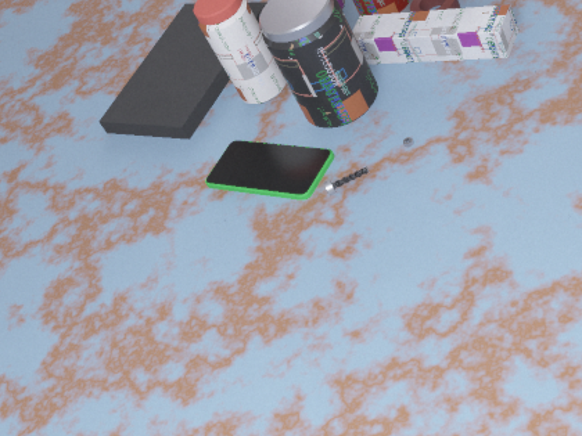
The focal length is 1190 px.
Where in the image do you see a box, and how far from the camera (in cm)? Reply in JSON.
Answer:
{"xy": [172, 83], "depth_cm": 145.3}

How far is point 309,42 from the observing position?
1215 millimetres

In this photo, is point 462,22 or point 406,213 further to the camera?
point 462,22

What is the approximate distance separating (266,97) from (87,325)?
1.113ft

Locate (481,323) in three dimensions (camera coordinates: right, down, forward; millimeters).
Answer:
(166, 91, 1044)

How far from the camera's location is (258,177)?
128.6 centimetres

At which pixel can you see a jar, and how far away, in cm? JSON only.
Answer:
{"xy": [239, 43], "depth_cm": 132.1}

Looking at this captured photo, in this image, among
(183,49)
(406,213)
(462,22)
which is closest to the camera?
(406,213)

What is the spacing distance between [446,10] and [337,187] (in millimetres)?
243

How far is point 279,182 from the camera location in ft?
4.16

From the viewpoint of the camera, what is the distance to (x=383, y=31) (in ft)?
4.34

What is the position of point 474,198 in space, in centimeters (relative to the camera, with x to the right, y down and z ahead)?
(17.6, -1.9, 114.7)

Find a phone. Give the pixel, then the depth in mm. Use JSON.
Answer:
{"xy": [270, 169], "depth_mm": 1287}

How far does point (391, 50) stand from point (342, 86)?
0.318 feet

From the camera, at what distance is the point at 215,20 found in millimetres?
1299

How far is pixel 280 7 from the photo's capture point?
1.24 m

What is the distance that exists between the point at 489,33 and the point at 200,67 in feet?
1.25

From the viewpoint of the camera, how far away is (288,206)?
1247 mm

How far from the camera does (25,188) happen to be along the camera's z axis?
57.82 inches

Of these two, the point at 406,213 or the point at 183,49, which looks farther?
the point at 183,49
